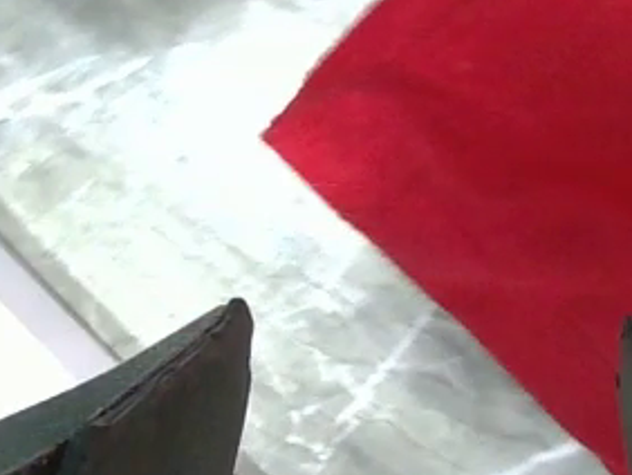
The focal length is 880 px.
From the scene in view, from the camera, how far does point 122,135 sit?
21.0 centimetres

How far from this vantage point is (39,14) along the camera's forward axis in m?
0.206

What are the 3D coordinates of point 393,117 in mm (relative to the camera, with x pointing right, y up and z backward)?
(17, 26, -194)

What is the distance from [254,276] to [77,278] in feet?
0.144

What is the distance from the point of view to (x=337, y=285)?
20.9 centimetres

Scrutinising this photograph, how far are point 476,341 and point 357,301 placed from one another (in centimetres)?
3.0

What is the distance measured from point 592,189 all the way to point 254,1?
8.4 cm

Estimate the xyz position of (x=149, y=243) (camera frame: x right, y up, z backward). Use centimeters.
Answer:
(-3.8, -0.1, -21.7)

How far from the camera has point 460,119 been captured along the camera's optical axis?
19.0 centimetres

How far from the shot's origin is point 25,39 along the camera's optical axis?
209 mm

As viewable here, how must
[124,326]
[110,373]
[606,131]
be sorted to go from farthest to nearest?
[124,326]
[606,131]
[110,373]

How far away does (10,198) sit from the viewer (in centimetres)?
22.1

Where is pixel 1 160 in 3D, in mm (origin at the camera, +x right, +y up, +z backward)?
(-72, 18, -219)

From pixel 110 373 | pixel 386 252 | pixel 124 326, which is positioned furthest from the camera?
pixel 124 326

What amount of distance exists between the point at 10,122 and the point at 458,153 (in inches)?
4.08

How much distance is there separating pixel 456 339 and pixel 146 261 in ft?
0.249

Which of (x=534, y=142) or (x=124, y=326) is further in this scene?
(x=124, y=326)

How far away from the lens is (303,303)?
21.2 centimetres

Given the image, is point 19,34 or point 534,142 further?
point 19,34

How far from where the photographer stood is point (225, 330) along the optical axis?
0.451ft

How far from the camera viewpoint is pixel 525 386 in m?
0.205

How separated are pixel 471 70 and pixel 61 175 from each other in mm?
99
